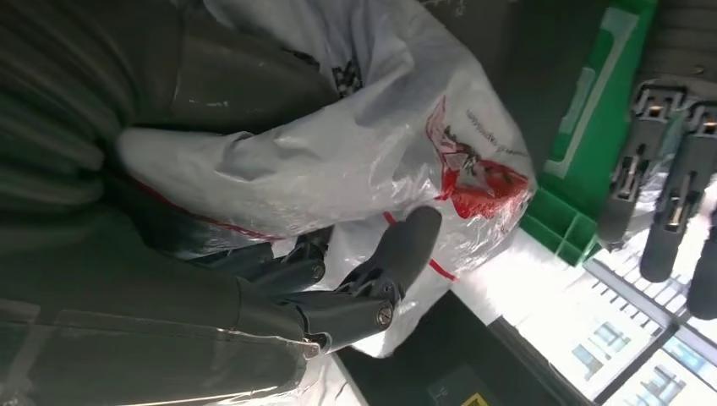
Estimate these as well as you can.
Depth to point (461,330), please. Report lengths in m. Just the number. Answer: 0.335
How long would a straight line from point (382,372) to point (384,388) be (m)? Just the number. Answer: 0.013
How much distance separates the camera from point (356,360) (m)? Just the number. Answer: 0.320
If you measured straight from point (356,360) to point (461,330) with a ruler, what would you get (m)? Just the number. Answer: 0.100
